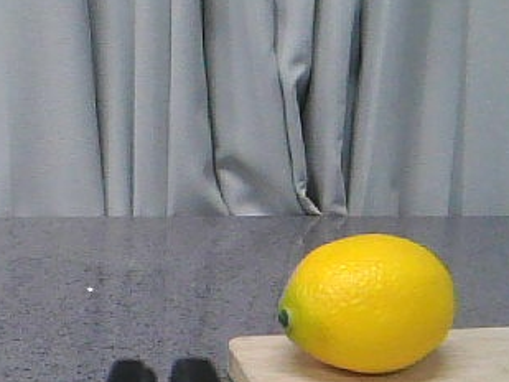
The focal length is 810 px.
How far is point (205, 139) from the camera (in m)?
0.753
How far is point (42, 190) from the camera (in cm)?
74.4
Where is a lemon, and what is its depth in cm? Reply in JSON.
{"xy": [369, 300], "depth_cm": 36.4}
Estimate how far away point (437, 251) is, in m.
0.670
